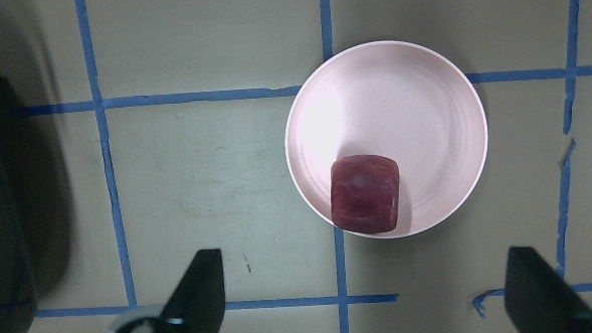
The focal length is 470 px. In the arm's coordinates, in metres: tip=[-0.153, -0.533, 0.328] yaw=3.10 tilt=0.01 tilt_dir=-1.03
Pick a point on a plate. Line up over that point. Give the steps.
Plate: at (394, 101)
Going straight down, the gripper lands at: (350, 120)
Offset right in the image ≈ 0.044 m
Offset up in the image ≈ 0.020 m
Image right, in the arm's axes = (cos(yaw), sin(yaw)) = (cos(3.10), sin(3.10)) = (-0.999, 0.042)
Image up, in the arm's axes = (-sin(yaw), cos(yaw)) = (-0.042, -0.999)
Move = offset right · image right + offset up · image up = 0.044 · (-0.999, 0.042) + 0.020 · (-0.042, -0.999) = (-0.045, -0.018) m
New position = tip + move = (-0.153, -0.533) + (-0.045, -0.018) = (-0.198, -0.551) m
Distance to move = √((-0.045)² + (-0.018)²) = 0.048 m
Lined up before the move (within 0.02 m)? 0.048 ≥ 0.02, so no
